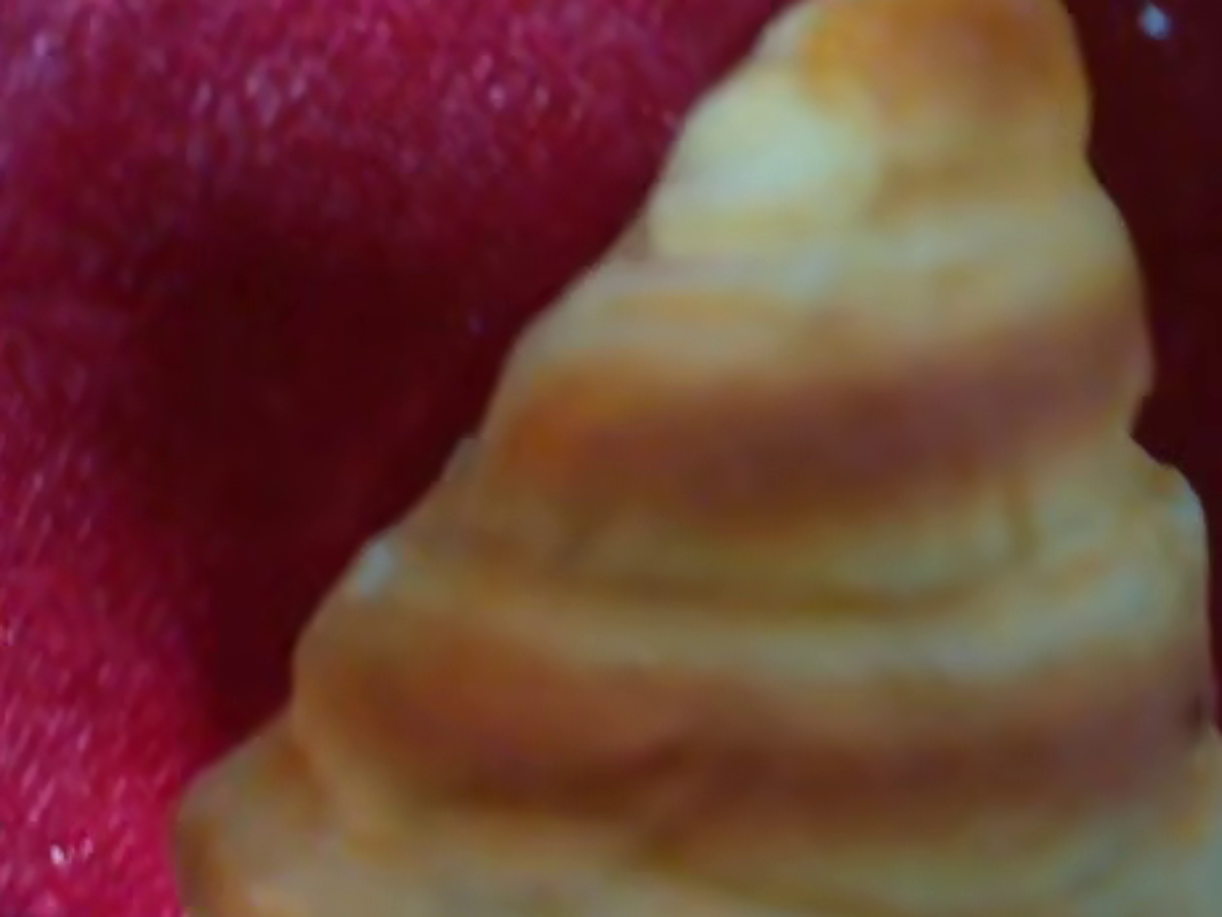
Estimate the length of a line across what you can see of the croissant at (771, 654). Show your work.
Physical span ≈ 8.0 cm
Edges: (178, 812), (1205, 539)
Span in pixels = √((1205 − 178)² + (812 − 539)²) = 1063 px
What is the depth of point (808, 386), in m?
0.10
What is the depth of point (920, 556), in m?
0.10
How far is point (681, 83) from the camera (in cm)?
12.0
